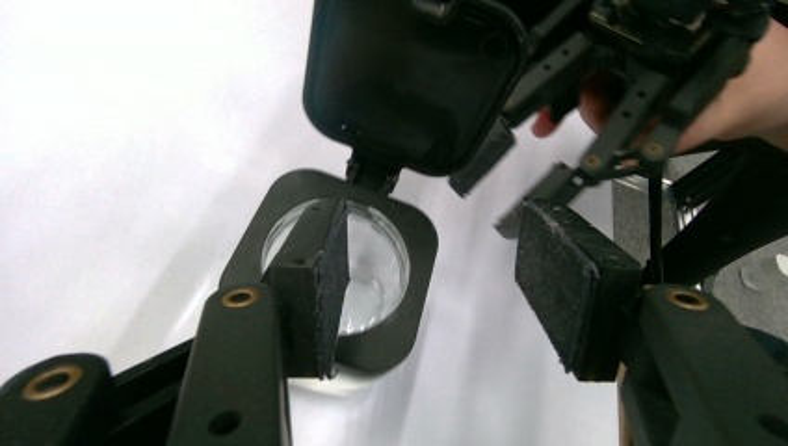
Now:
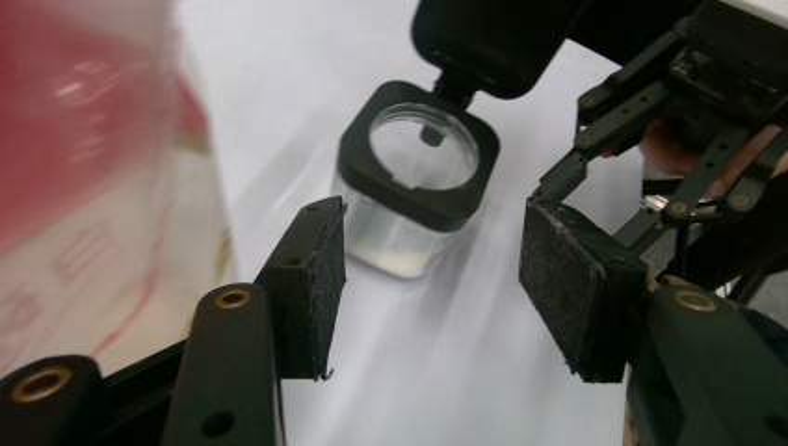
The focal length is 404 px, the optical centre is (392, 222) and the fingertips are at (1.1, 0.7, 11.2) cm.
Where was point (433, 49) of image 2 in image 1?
[340, 122]
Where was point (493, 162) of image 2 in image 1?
[432, 264]
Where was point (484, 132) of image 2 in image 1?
[415, 224]
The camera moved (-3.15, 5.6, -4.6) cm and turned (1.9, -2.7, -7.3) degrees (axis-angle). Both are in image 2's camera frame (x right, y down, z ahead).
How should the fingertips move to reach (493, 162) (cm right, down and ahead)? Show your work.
Same point in image 1: (432, 264)
Lens distortion: small
With the camera's turn undone = (432, 264) rotated by (-1.9, 2.7, 7.3) degrees = (445, 284)
Parallax in y = 284 - 162 = 122 px
Pixels from centre = 284 - 222 = 62 px
Depth = (focal length · move down - pixels from centre · move ahead) / parallax = (404 · 5.6 - 62 · (-4.6)) / 122 = (2262.4 - (-285.2)) / 122 = 2547.6 / 122 = 20.9 cm
Right of the camera = (x - centre x) · depth / focal length = (493 - 392) · 20.9 / 404 = 5.2 cm
Down from the camera = (y - centre y) · depth / focal length = (162 - 222) · 20.9 / 404 = -3.1 cm
Offset = (right, down, depth) - fingertips = (5.2, -3.1, 20.9) - (1.1, 0.7, 11.2) = (4.1, -3.8, 9.7) cm
Between the fingers? no
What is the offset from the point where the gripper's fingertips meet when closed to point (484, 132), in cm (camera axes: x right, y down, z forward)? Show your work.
Same point in image 1: (415, 224)
Lens distortion: small
With the camera's turn undone = (415, 224) rotated by (-1.9, 2.7, 7.3) degrees = (433, 242)
Parallax in y = 242 - 132 = 110 px
Pixels from centre = 242 - 222 = 20 px
Depth = (focal length · move down - pixels from centre · move ahead) / parallax = (404 · 5.6 - 20 · (-4.6)) / 110 = (2262.4 - (-92)) / 110 = 2354.4 / 110 = 21.4 cm
Right of the camera = (x - centre x) · depth / focal length = (484 - 392) · 21.4 / 404 = 4.9 cm
Down from the camera = (y - centre y) · depth / focal length = (132 - 222) · 21.4 / 404 = -4.8 cm
Offset = (right, down, depth) - fingertips = (4.9, -4.8, 21.4) - (1.1, 0.7, 11.2) = (3.8, -5.5, 10.2) cm
Between the fingers? no
